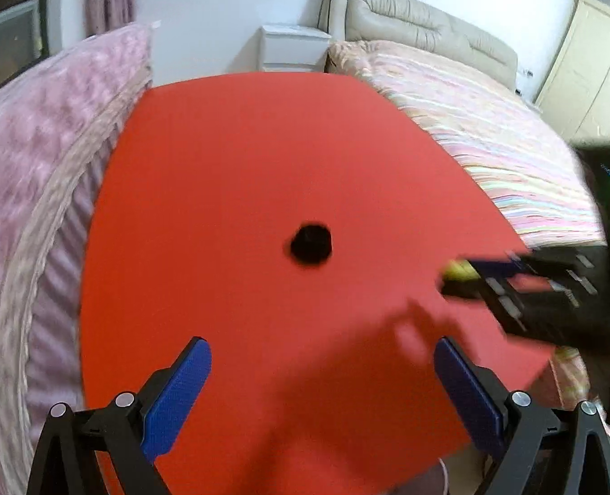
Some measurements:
[request] Pixel (177,62) is how far from the camera?
[reply] 53.6 inches
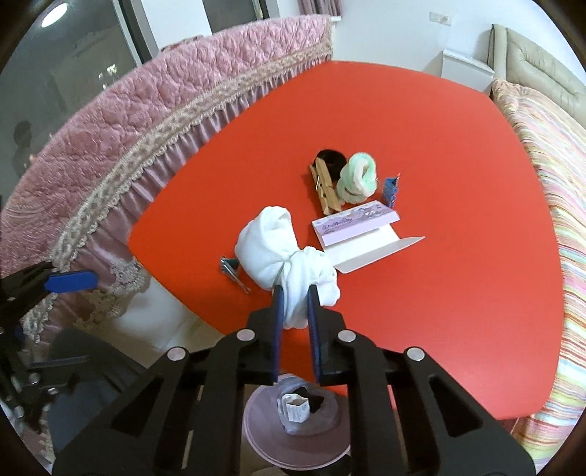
[request] Pixel (215,356) is how far from the camera?
[reply] 2.6 inches
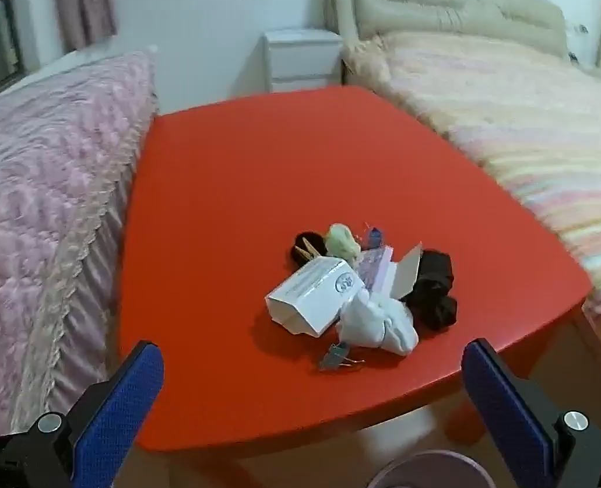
[request] Pixel (362,287) is how far from the camera?
[reply] 12.2 inches
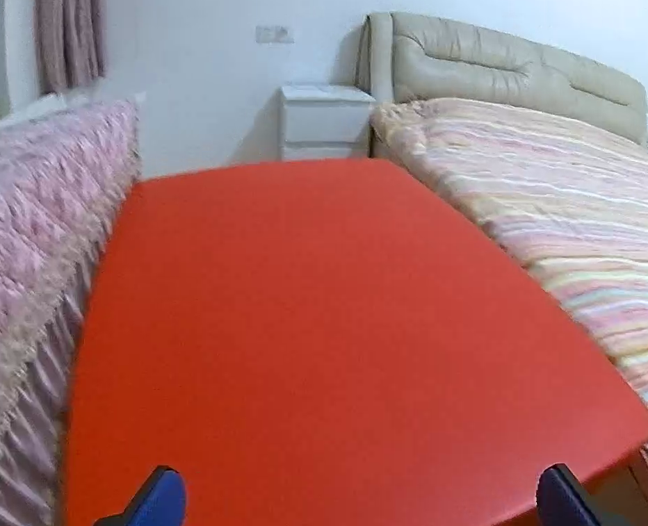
[request] Pixel (240,16) is how far from the camera?
[reply] 66.9 inches
